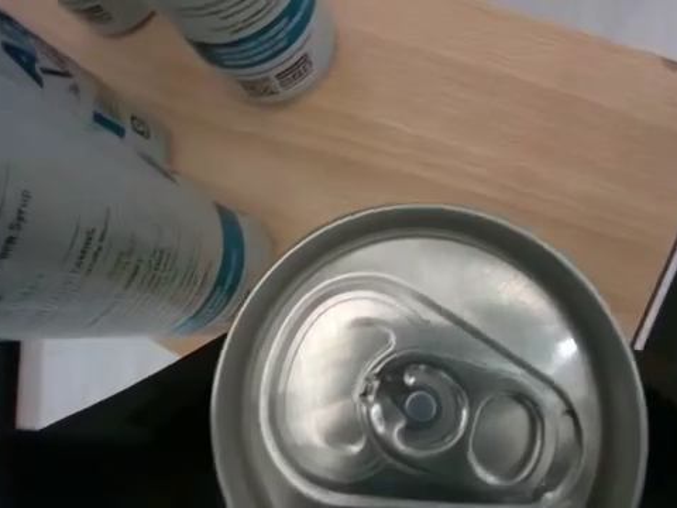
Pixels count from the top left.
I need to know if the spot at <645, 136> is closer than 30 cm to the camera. yes
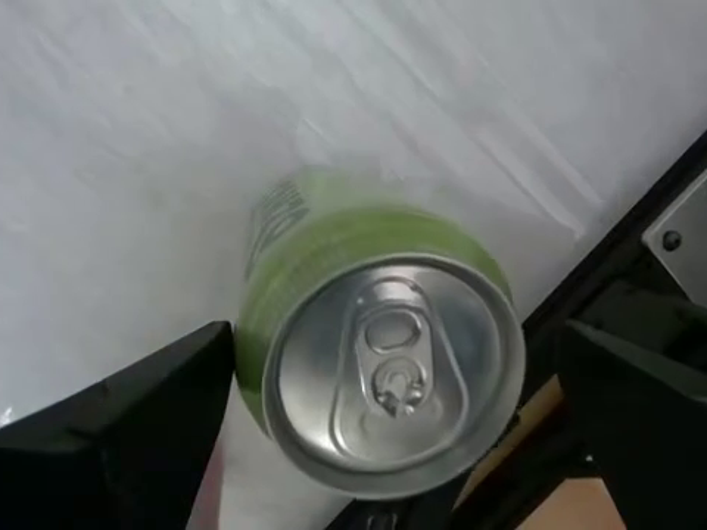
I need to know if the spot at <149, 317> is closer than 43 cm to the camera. yes
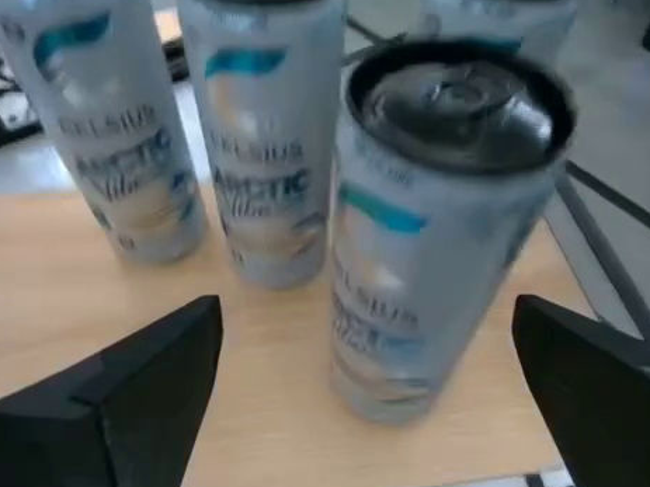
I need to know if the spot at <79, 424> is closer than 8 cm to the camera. yes
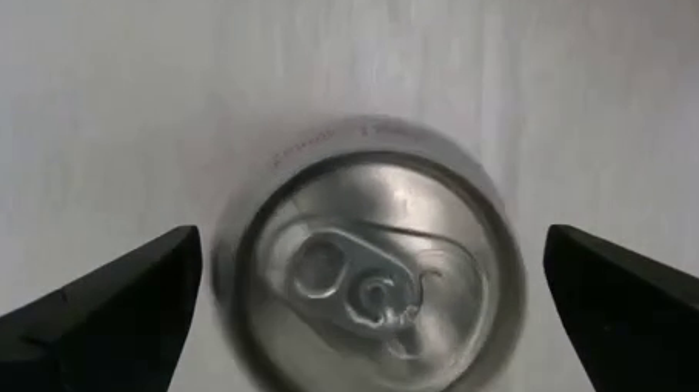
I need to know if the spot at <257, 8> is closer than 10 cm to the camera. no
